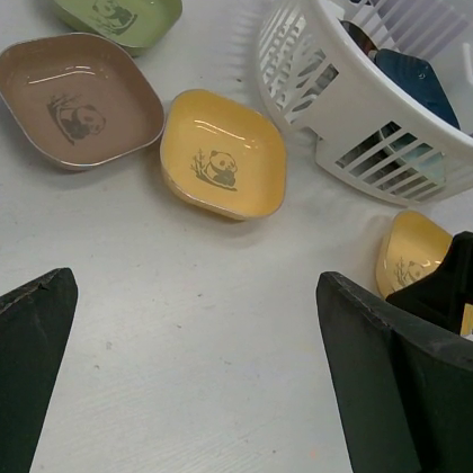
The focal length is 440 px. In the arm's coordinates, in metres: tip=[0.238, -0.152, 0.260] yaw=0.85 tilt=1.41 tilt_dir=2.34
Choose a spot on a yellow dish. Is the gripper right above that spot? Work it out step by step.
Yellow dish: at (222, 150)
Spot straight below the gripper: (67, 388)
Gap right in the image ≈ 0.128 m
Gap up in the image ≈ 0.268 m
Image right, in the arm's axes = (cos(yaw), sin(yaw)) = (cos(0.85), sin(0.85)) = (0.660, 0.751)
Image up, in the arm's axes = (-sin(yaw), cos(yaw)) = (-0.751, 0.660)
Move = gap right × image right + gap up × image up = 0.128 × (0.660, 0.751) + 0.268 × (-0.751, 0.660) = (-0.117, 0.273) m
Goal = tip + move = (0.238, -0.152) + (-0.117, 0.273) = (0.121, 0.121) m
Distance to move = √((-0.117)² + 0.273²) = 0.297 m
Lined up (within 0.02 m)? 0.297 ≥ 0.02, so no
